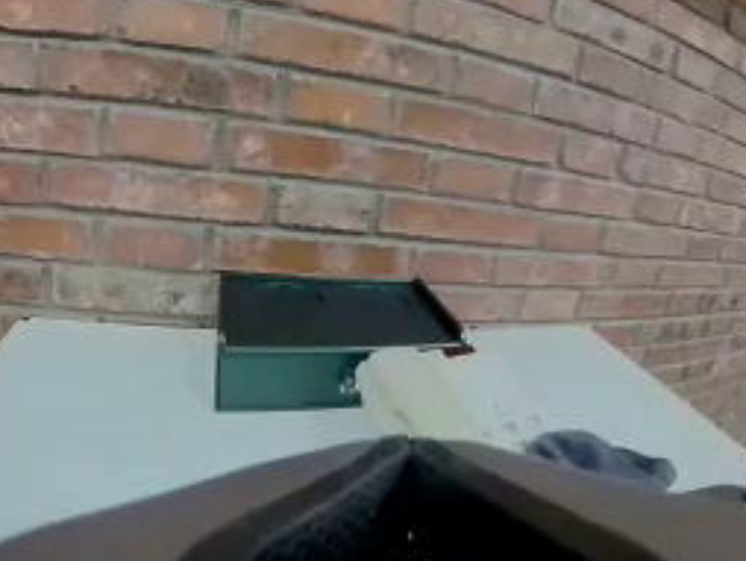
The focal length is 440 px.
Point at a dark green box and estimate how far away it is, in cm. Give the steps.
Position in the image: (295, 339)
Edge pixels: (218, 342), (462, 342)
Size in pixels = 462 - 218 = 244 px
Actual size ≈ 23.7 cm
Distance from the camera = focal length · actual size / size in pixels = 440 · 23.7 / 244 = 42.7 cm
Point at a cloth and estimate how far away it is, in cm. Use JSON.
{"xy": [574, 447], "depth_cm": 32.7}
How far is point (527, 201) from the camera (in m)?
0.59
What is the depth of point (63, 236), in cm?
41.0
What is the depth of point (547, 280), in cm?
64.9
